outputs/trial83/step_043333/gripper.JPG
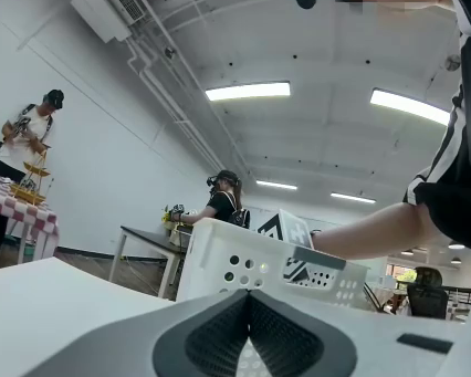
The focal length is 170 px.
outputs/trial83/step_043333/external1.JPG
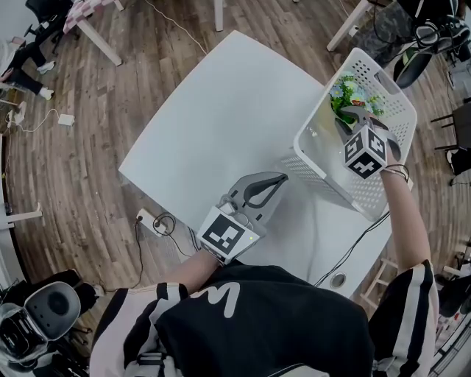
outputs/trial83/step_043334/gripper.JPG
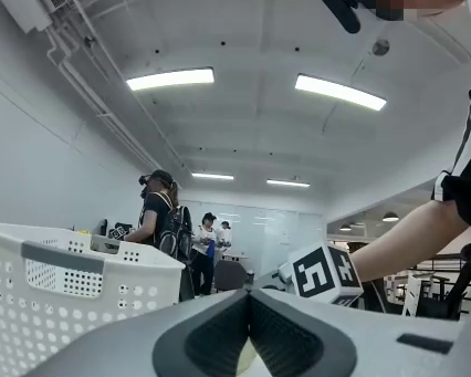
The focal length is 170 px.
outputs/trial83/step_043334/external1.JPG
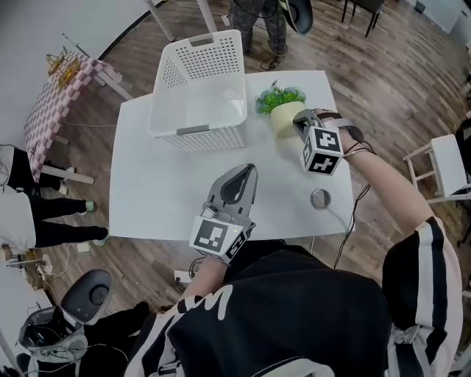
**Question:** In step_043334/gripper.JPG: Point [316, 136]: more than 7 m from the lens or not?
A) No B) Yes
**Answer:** A

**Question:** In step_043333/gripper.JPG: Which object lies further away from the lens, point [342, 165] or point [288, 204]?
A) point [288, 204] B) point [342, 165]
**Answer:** A

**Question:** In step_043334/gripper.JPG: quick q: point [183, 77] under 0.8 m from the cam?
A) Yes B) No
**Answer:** B

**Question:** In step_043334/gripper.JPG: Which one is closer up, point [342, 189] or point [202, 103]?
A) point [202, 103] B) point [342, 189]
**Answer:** A

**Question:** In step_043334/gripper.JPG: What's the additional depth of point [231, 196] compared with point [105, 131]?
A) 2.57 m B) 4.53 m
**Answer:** A

